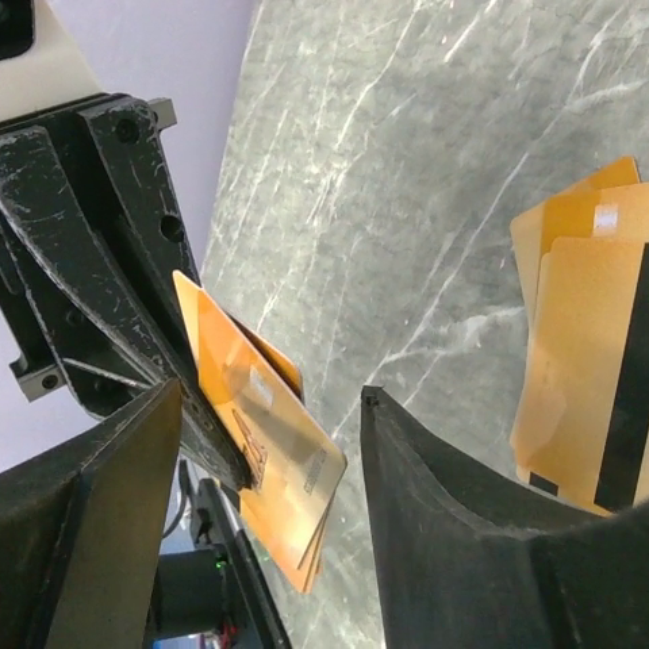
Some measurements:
How far left or right should I steer the arm to line up with the orange-gold VIP credit card located at (619, 287)? In m, please. Positive means left.
-0.11
what depth is the orange-gold VIP credit card located at (619, 287) at
In m, please.
0.19
